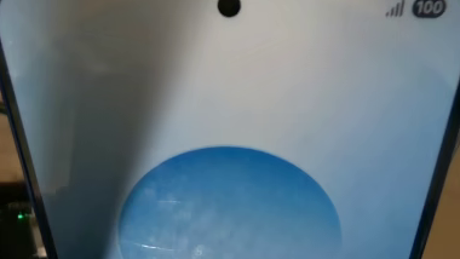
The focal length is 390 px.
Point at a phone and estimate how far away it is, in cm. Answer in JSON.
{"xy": [236, 97], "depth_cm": 6.4}
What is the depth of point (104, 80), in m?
0.063
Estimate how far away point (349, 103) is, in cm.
6.4
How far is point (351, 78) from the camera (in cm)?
6.2
